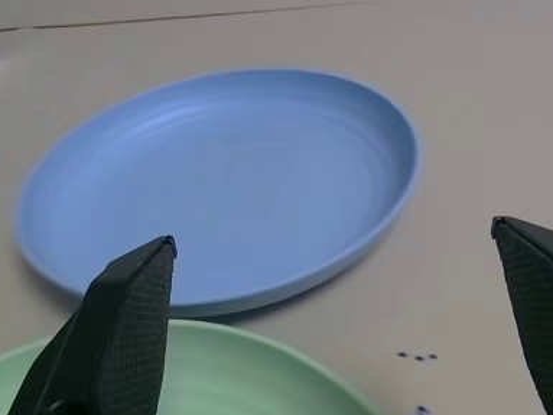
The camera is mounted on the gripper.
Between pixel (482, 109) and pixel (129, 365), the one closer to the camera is pixel (129, 365).
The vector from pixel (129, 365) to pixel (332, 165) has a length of nine inches.
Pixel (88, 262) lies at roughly ten inches from the camera.
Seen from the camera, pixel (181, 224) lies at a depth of eleven inches.
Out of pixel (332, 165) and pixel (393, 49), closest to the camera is pixel (332, 165).
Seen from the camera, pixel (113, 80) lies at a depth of eighteen inches.
